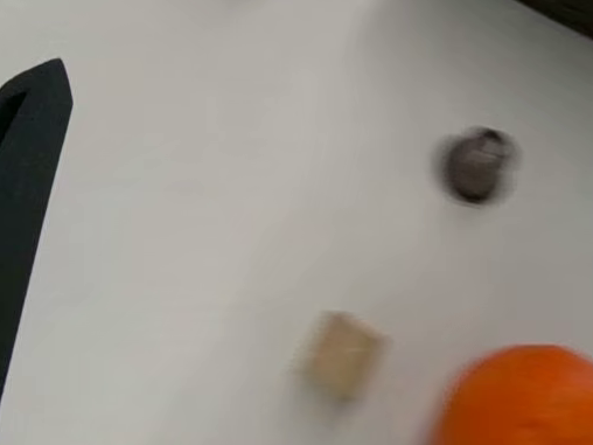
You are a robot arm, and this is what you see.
Moving the small wooden block located at (347,342) over to the orange located at (539,436) requires a horizontal shift in the frame to the right.
The answer for where the small wooden block located at (347,342) is vertically in the image relative to the orange located at (539,436) is up.
